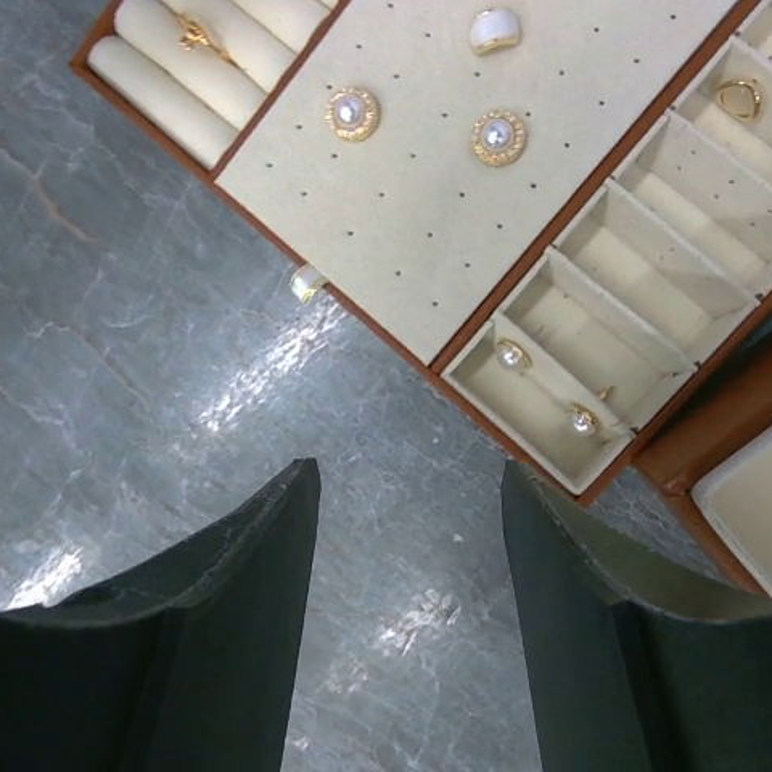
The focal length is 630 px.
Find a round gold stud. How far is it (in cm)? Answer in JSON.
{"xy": [353, 108], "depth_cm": 18.3}
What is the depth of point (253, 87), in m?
0.192
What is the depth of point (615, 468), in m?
0.180
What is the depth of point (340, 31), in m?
0.184
